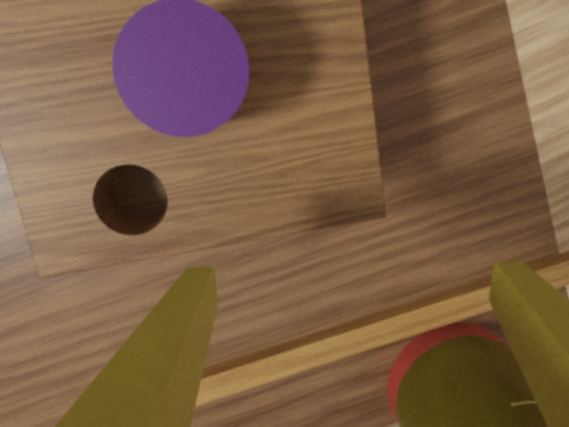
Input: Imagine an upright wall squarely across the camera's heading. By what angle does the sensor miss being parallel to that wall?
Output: about 76°
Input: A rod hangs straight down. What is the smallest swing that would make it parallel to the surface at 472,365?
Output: about 0°
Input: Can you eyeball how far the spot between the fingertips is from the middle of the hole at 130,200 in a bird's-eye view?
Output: about 7 centimeters
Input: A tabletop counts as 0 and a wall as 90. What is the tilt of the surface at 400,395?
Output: about 90°
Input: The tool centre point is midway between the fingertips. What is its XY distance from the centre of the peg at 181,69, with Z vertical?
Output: about 7 centimeters
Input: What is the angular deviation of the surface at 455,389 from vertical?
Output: about 0°
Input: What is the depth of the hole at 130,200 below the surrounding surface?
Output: about 3 centimeters
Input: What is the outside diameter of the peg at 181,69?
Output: about 3 centimeters
